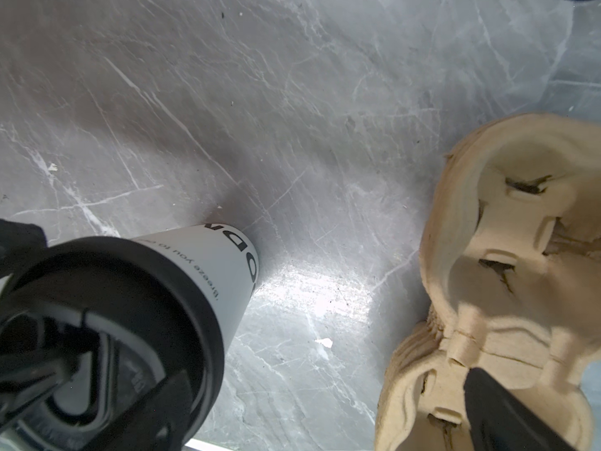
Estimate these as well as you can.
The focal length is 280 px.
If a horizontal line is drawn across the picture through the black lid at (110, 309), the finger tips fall below it.
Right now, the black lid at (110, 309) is 76 millimeters from the gripper tips.
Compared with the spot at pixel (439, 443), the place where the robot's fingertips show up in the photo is higher.
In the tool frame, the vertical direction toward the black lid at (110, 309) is up.
